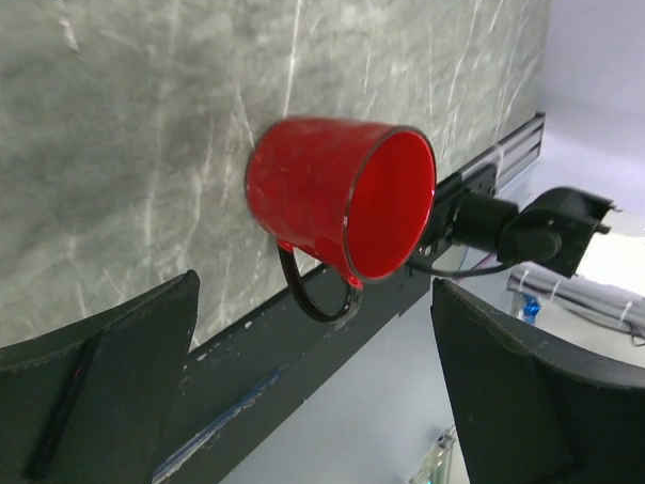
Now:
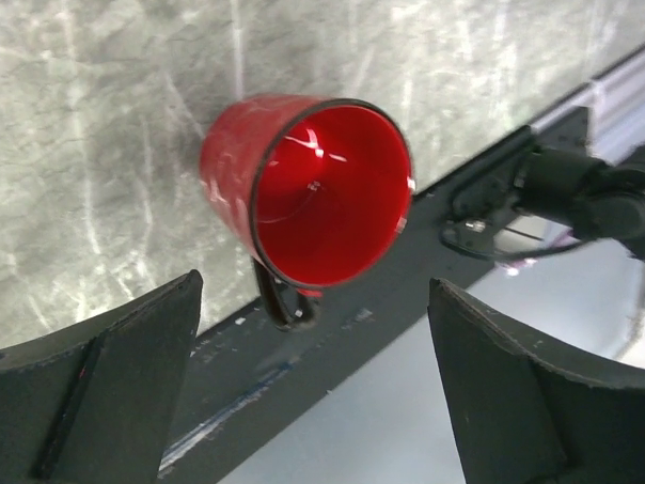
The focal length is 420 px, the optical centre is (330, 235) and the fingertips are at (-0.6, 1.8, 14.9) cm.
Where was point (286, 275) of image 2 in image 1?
[351, 265]
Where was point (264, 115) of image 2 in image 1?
[342, 132]
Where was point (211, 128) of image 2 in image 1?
[262, 139]
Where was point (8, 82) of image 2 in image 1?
[114, 67]
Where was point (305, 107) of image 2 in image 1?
[387, 129]
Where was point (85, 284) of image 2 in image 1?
[130, 276]
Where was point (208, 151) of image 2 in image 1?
[261, 158]
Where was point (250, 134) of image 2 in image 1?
[332, 144]
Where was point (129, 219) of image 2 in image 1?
[181, 213]
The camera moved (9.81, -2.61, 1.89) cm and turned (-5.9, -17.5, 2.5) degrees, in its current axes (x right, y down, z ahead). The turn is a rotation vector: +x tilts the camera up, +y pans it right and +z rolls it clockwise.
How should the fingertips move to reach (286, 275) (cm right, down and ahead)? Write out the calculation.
Match in image 1: (351, 265)
Lens distortion: small
Corrected for the turn = (351, 265) rotated by (5.9, 17.5, -2.5) degrees = (486, 218)
Parallax in x = 486 - 286 = 200 px
Pixels from centre = 486 - 330 = 156 px
Depth = (focal length × move right - pixels from centre × move ahead) / parallax = (420 × 9.81 - 156 × 1.89) / 200 = (4120.2 - 294.84) / 200 = 3825.36 / 200 = 19.1 cm
Right of the camera = (x - centre x) × depth / focal length = (286 - 330) × 19.1 / 420 = -2.0 cm
Down from the camera = (y - centre y) × depth / focal length = (275 - 235) × 19.1 / 420 = 1.8 cm
From the fingertips = (right, down, depth) - fingertips = (-2.0, 1.8, 19.1) - (-0.6, 1.8, 14.9) = (-1.4, 0.0, 4.2) cm
Would closing now pinch that exact spot? no
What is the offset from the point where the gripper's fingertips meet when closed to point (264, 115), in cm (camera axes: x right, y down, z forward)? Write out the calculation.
Match in image 1: (342, 132)
Lens distortion: small
Corrected for the turn = (342, 132) rotated by (5.9, 17.5, -2.5) degrees = (472, 74)
Parallax in x = 472 - 264 = 208 px
Pixels from centre = 472 - 330 = 142 px
Depth = (focal length × move right - pixels from centre × move ahead) / parallax = (420 × 9.81 - 142 × 1.89) / 208 = (4120.2 - 268.38) / 208 = 3851.82 / 208 = 18.5 cm
Right of the camera = (x - centre x) × depth / focal length = (264 - 330) × 18.5 / 420 = -2.9 cm
Down from the camera = (y - centre y) × depth / focal length = (115 - 235) × 18.5 / 420 = -5.3 cm
From the fingertips = (right, down, depth) - fingertips = (-2.9, -5.3, 18.5) - (-0.6, 1.8, 14.9) = (-2.3, -7.1, 3.6) cm
Would closing now pinch that exact spot? no
